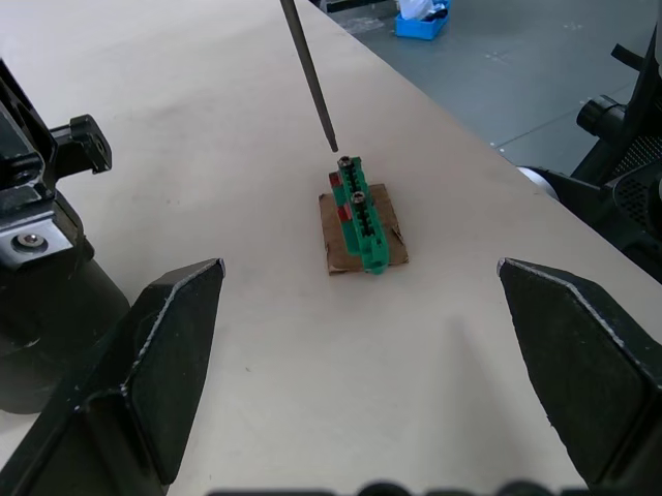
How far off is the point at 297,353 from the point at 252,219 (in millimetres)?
62

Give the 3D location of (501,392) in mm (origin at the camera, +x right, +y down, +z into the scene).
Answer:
(47, 40, 109)

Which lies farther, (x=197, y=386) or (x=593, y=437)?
(x=197, y=386)

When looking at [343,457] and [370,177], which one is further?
[370,177]

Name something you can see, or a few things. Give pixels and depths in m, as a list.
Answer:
- small green-and-black block (361, 213): 0.139 m

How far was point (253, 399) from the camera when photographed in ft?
0.38

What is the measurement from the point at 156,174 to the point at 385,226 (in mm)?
112

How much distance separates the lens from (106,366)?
6.1 centimetres

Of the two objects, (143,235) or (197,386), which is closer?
(197,386)

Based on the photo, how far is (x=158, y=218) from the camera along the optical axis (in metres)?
0.17

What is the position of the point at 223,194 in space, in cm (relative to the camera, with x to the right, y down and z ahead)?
(-4.5, -2.2, 17.5)

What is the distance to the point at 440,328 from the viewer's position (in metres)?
0.12

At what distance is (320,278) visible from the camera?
14.1cm

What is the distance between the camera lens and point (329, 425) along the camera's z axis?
0.357 ft

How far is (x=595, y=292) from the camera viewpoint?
71 mm

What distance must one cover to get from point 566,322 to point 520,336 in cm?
1.8

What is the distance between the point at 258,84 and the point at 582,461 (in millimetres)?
229

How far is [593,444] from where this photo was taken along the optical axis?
0.07m
